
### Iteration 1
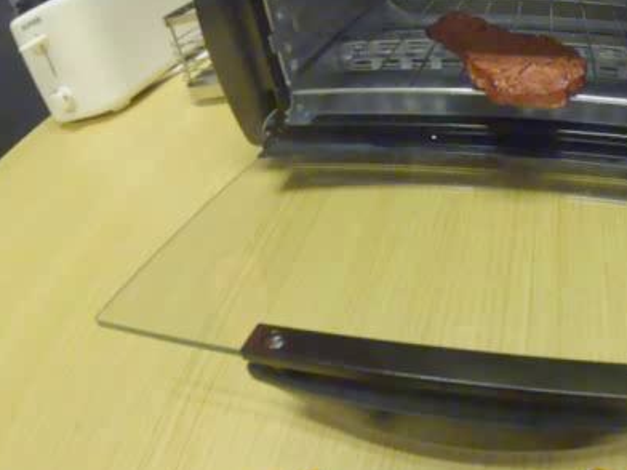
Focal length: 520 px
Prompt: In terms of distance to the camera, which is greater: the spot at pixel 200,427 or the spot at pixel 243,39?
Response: The spot at pixel 243,39.

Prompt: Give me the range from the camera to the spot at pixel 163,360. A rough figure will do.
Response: 9 inches.

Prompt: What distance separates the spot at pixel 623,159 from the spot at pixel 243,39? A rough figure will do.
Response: 9 inches.


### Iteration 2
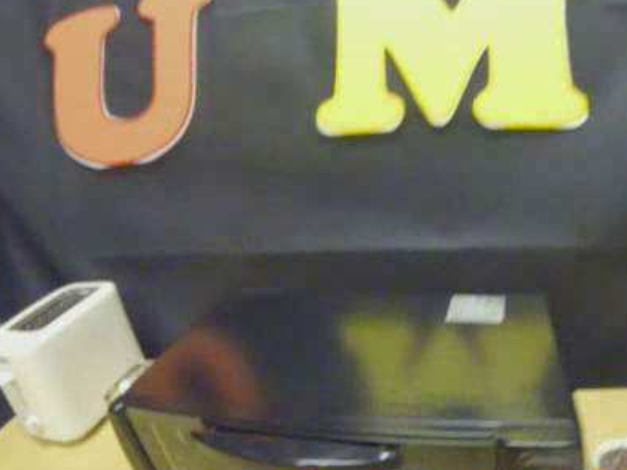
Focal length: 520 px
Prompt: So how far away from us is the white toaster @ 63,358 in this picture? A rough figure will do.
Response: 23 inches.

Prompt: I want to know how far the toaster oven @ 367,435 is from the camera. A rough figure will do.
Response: 11 inches.

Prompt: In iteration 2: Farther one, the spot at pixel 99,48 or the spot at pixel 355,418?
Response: The spot at pixel 99,48.

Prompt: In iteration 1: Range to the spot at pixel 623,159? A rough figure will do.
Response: 9 inches.

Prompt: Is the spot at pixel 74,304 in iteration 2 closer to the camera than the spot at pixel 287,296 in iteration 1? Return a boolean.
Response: False

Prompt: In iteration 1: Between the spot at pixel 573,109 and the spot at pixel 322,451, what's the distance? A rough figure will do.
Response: 9 inches.

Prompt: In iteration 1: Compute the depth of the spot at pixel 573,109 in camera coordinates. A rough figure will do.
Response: 9 inches.

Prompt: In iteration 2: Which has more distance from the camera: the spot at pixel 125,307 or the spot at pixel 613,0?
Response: The spot at pixel 125,307.

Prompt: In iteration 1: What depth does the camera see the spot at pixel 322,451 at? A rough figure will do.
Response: 7 inches.

